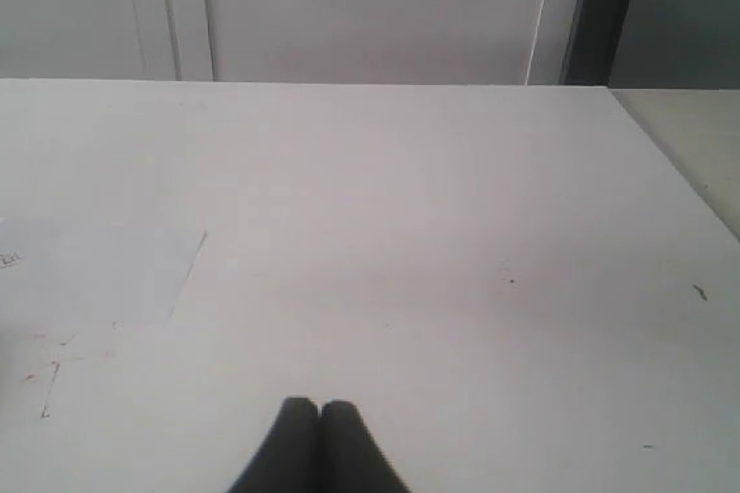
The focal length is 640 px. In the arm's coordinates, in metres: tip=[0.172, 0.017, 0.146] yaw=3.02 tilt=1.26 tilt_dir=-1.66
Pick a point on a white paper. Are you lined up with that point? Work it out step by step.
White paper: pixel (72, 268)
Going straight down, the gripper lands: below the image
Offset right in the image ≈ -0.181 m
Offset up in the image ≈ 0.283 m
Image right, in the arm's axes = (cos(yaw), sin(yaw)) = (cos(3.02), sin(3.02)) = (-0.993, 0.121)
Image up, in the arm's axes = (-sin(yaw), cos(yaw)) = (-0.121, -0.993)
Move = offset right × image right + offset up × image up = -0.181 × (-0.993, 0.121) + 0.283 × (-0.121, -0.993) = (0.145, -0.303) m
Goal = tip + move = (0.172, 0.017) + (0.145, -0.303) = (0.317, -0.286) m
Distance to move = √(0.145² + (-0.303)²) = 0.336 m
Lined up (within 0.02 m)? 0.336 ≥ 0.02, so no
